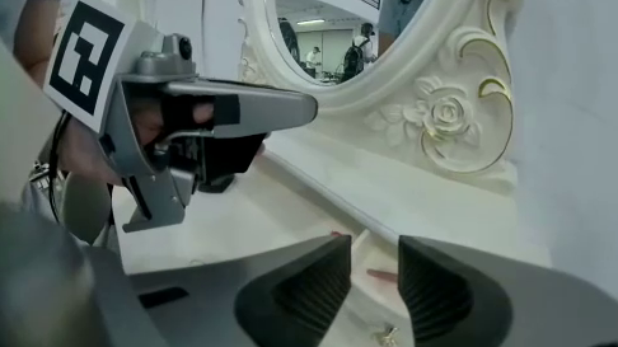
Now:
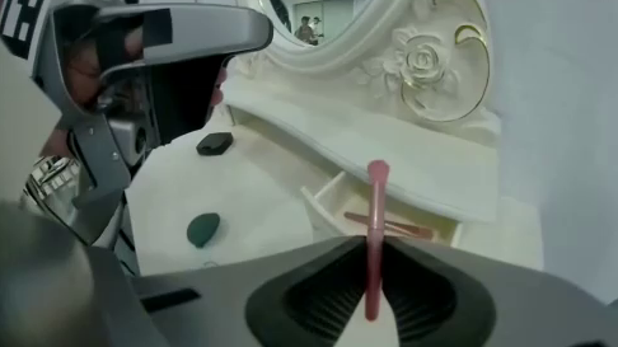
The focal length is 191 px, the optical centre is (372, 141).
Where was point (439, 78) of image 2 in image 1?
[463, 131]
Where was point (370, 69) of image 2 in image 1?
[388, 115]
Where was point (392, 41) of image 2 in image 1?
[413, 89]
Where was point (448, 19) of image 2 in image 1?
[473, 72]
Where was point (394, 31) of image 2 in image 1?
[417, 80]
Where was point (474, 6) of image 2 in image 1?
[501, 61]
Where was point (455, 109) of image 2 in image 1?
[476, 161]
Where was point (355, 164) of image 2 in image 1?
[382, 223]
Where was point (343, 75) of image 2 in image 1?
[359, 119]
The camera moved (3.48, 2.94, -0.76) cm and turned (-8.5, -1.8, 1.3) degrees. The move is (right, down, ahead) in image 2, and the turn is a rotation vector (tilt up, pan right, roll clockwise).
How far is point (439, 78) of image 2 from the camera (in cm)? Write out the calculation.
Match in image 1: (463, 131)
Lens distortion: small
Without the rotation = (463, 131) rotated by (8.5, 1.8, -1.3) degrees = (472, 100)
Disparity in x = 472 - 439 = 33 px
Pixels from centre = 472 - 372 = 100 px
Depth = (focal length × move right - pixels from centre × move ahead) / disparity = (191 × 3.48 - 100 × (-0.76)) / 33 = (664.68 - (-76)) / 33 = 740.68 / 33 = 22.4 cm
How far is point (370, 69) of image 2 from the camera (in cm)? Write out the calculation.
Match in image 1: (388, 115)
Lens distortion: small
Without the rotation = (388, 115) rotated by (8.5, 1.8, -1.3) degrees = (394, 85)
Disparity in x = 394 - 370 = 24 px
Pixels from centre = 394 - 372 = 22 px
Depth = (focal length × move right - pixels from centre × move ahead) / disparity = (191 × 3.48 - 22 × (-0.76)) / 24 = (664.68 - (-16.72)) / 24 = 681.4 / 24 = 28.4 cm
